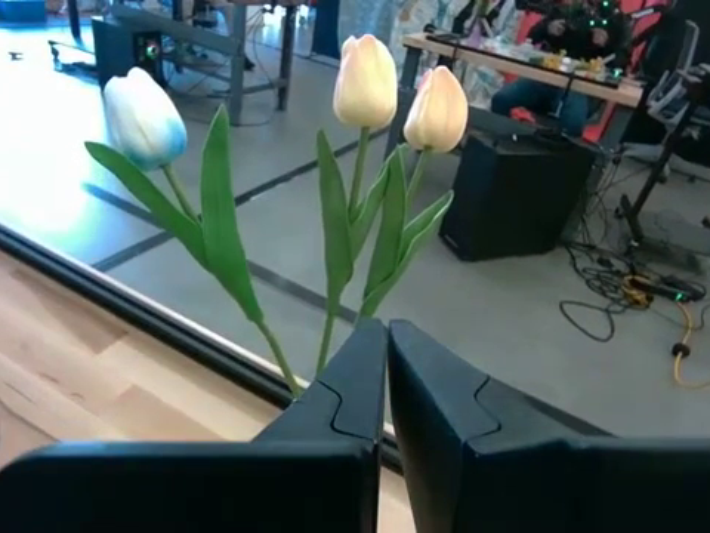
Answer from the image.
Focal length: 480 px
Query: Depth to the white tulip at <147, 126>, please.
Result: Measured from the camera, the white tulip at <147, 126> is 21.6 cm away.
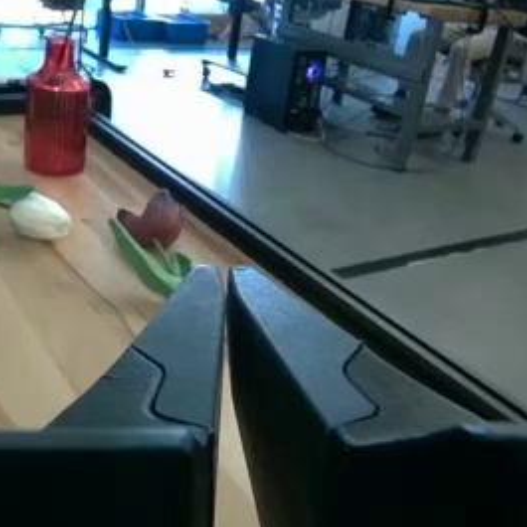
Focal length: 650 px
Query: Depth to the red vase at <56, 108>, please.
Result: Measured from the camera, the red vase at <56, 108> is 59.3 cm away.
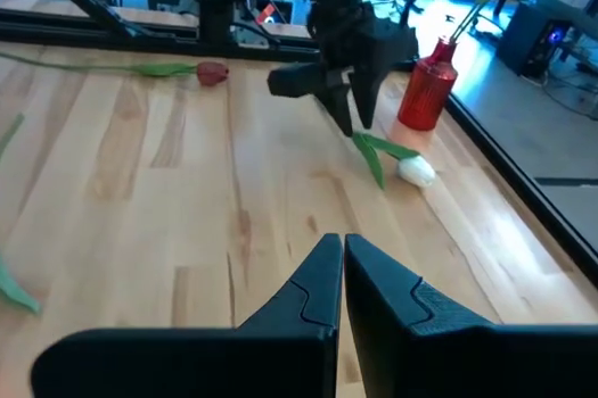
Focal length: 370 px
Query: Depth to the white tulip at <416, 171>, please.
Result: Measured from the camera, the white tulip at <416, 171> is 42.8 cm away.
